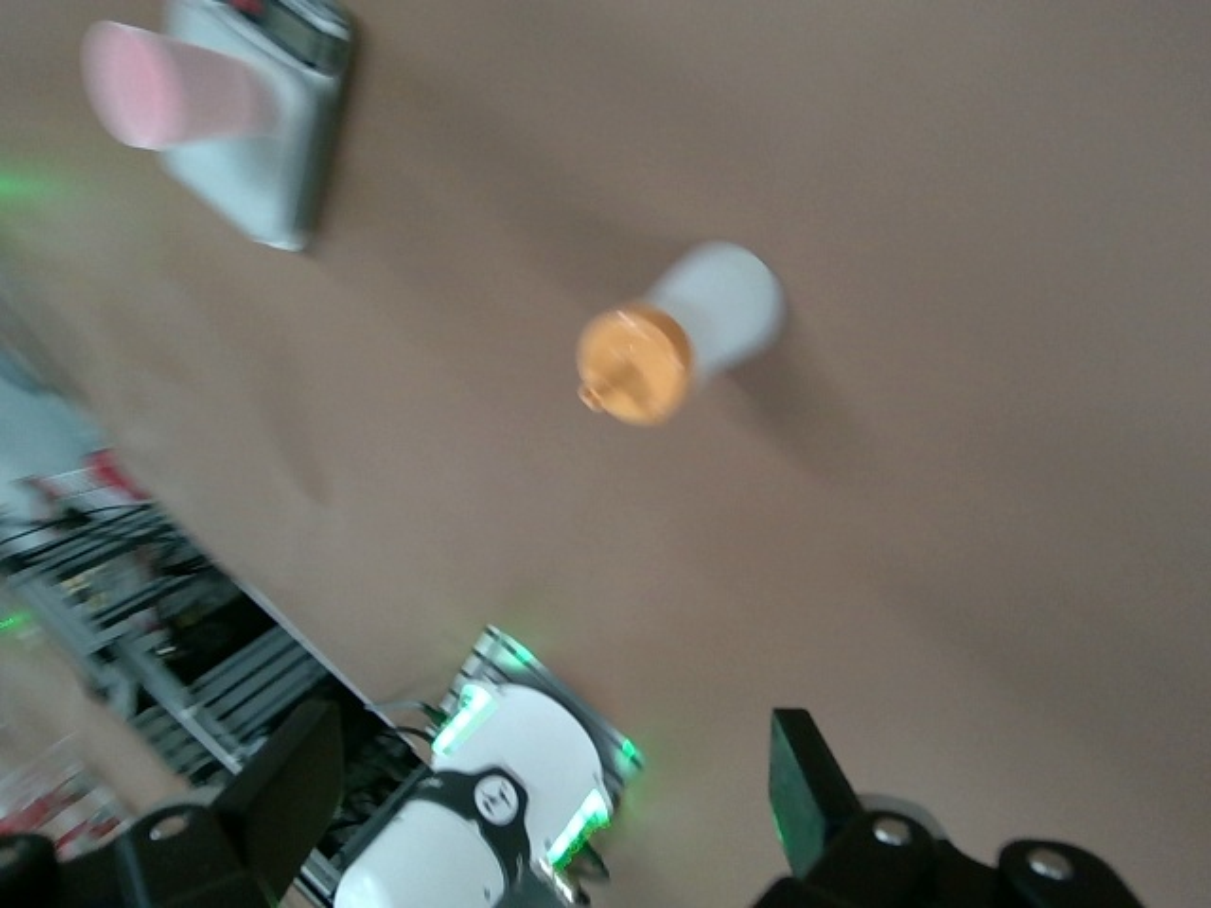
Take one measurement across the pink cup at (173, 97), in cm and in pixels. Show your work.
Real size: about 7.4 cm
Edges: (159, 148), (189, 44)
Apparent size = sqrt((189 - 159)^2 + (148 - 44)^2) = 108 px
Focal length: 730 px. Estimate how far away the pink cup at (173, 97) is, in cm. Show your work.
Distance from the camera = focal length * real size / apparent size = 730 * 7.4 / 108 = 50.0 cm
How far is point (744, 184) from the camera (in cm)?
44.8
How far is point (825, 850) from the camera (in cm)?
10.8
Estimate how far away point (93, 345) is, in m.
0.874
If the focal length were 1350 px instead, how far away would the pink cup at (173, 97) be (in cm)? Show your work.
Distance from the camera = focal length * real size / apparent size = 1350 * 7.4 / 108 = 92.5 cm
